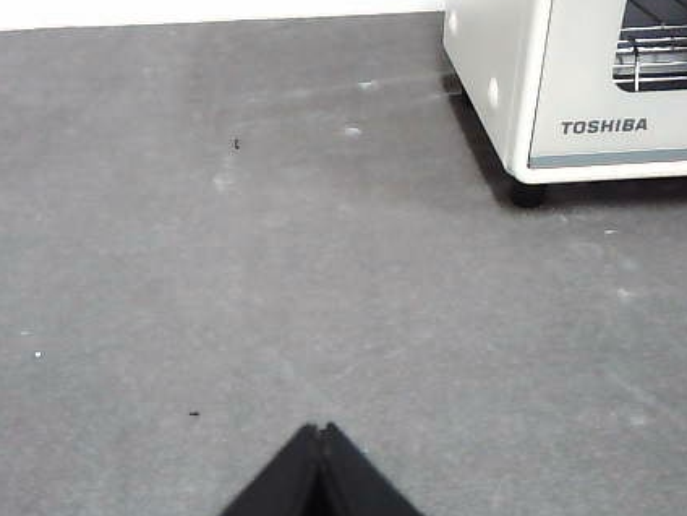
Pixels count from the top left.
| the oven at pixel x=648, y=41 z distance from camera (centimeters) | 34.1 |
| deeper object, the point at x=153, y=435 vs the point at x=311, y=46 | point at x=311, y=46 |
| the point at x=650, y=294 z-depth (centimeters) | 33.2 |
| the point at x=21, y=331 depth from viewpoint (centimeters) | 31.7 |
| the point at x=140, y=257 camera range (centimeters) | 36.7 |
| farther one between the point at x=588, y=398 and the point at x=136, y=116 | point at x=136, y=116 |
